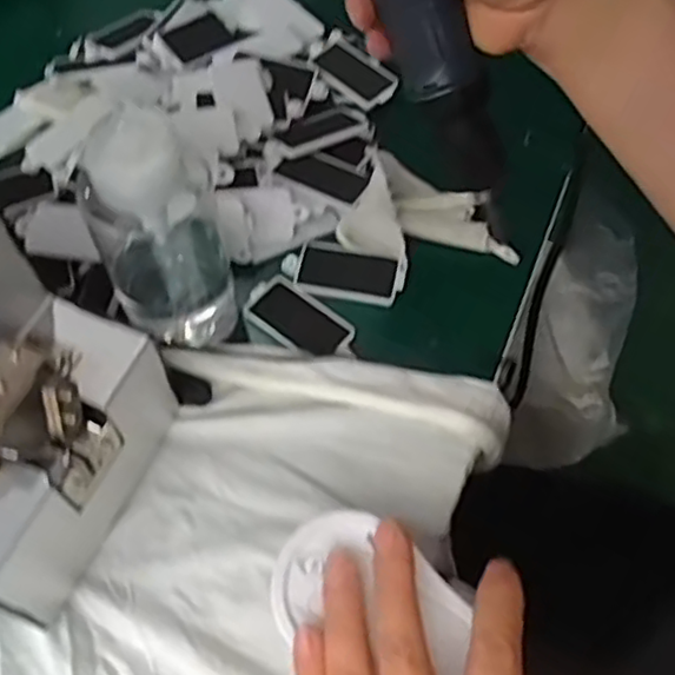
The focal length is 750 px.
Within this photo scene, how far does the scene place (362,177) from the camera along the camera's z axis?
462mm

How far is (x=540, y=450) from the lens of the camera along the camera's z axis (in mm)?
1025

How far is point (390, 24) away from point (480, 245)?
5.75 inches

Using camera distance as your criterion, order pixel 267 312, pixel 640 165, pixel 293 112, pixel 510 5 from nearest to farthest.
pixel 510 5 → pixel 640 165 → pixel 267 312 → pixel 293 112

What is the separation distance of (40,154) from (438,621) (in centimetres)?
35.7

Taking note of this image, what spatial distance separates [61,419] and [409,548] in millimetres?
154

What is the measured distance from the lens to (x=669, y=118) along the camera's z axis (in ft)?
1.116

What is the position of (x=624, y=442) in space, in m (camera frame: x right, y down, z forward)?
(0.420, 0.153, 1.104)

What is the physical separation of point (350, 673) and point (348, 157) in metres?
0.304

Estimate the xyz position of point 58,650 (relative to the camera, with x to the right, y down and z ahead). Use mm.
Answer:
(-127, 143, 342)

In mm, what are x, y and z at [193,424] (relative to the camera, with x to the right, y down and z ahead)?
(-76, 46, 399)

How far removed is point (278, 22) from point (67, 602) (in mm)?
406

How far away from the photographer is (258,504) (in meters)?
0.379

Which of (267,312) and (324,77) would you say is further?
(324,77)

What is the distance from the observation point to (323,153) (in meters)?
0.469

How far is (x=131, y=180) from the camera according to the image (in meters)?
0.326

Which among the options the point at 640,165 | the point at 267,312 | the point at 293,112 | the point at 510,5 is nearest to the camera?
the point at 510,5

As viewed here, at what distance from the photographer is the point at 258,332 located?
0.431 meters

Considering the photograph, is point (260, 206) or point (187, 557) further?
point (260, 206)

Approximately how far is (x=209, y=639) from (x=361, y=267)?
0.716 feet

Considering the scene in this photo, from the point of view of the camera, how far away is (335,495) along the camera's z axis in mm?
380

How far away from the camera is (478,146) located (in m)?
0.380

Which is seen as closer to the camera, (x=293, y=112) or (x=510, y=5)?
(x=510, y=5)
